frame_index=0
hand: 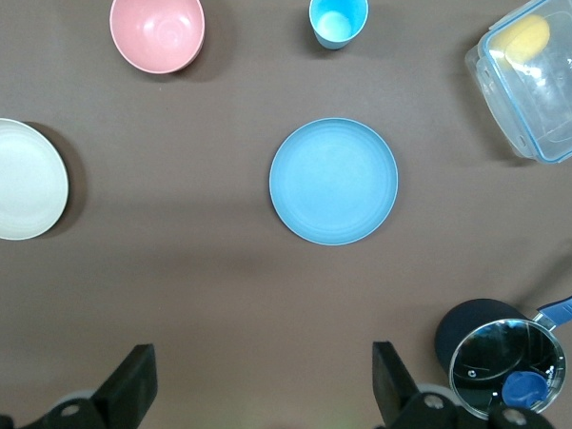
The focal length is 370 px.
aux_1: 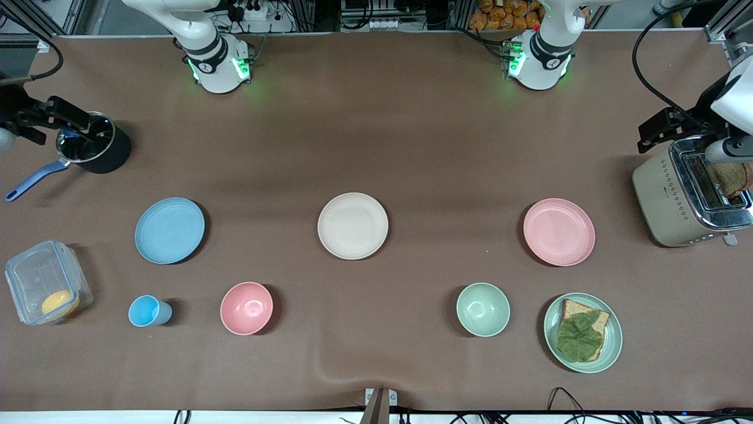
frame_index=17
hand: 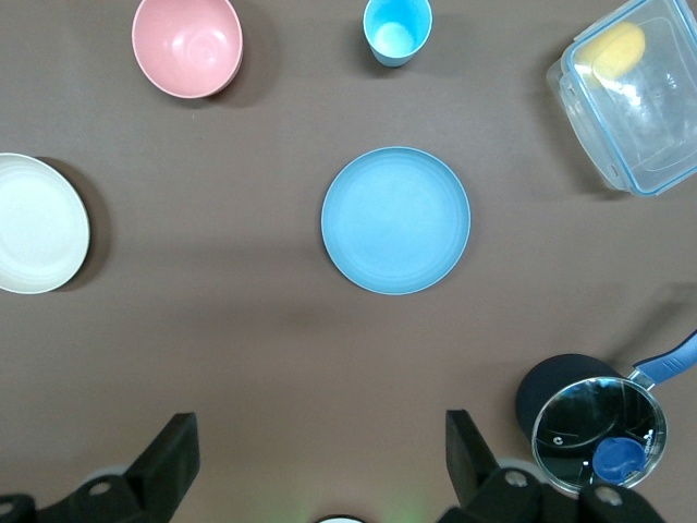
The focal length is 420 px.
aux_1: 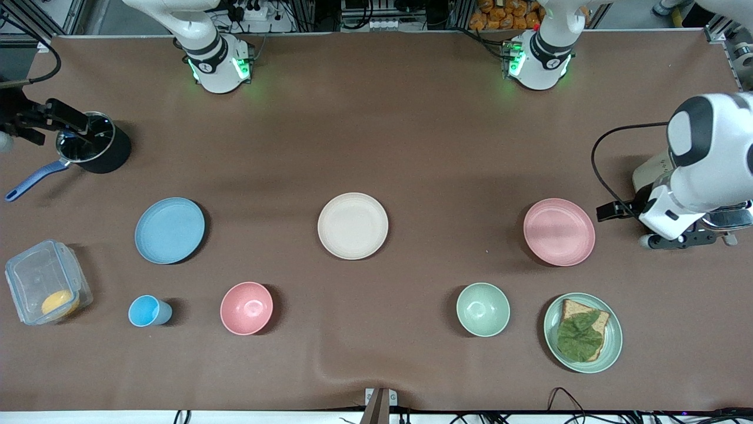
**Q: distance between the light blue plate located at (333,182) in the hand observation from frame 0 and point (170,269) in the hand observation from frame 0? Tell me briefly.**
Estimated: 316 mm.

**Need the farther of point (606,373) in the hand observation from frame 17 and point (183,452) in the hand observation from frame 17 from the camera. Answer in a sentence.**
The more distant is point (606,373) in the hand observation from frame 17.

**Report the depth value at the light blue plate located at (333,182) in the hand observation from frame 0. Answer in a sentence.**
The light blue plate located at (333,182) in the hand observation from frame 0 sits about 595 mm away.

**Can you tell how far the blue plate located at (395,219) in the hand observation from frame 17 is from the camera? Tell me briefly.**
587 mm.

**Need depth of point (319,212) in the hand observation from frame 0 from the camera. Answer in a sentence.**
Its depth is about 602 mm.

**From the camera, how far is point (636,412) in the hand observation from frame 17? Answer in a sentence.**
Point (636,412) in the hand observation from frame 17 sits about 547 mm away.

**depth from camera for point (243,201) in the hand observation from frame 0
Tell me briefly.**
611 mm, roughly.

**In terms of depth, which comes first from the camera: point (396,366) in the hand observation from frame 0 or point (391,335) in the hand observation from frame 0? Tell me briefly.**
Looks like point (396,366) in the hand observation from frame 0.

